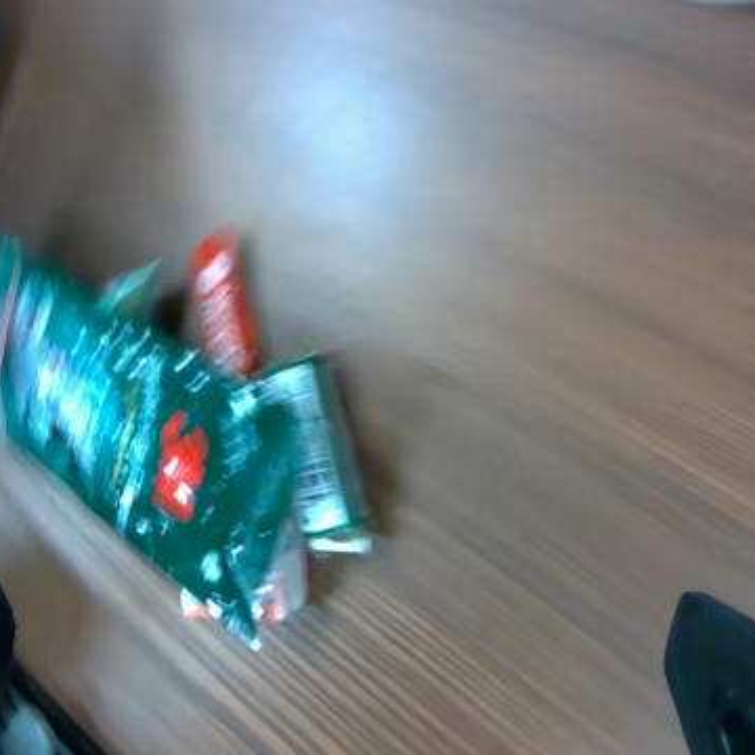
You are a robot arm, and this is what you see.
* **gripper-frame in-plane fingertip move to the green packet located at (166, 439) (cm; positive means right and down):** -10.0, 12.3
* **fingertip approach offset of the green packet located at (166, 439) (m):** 0.264
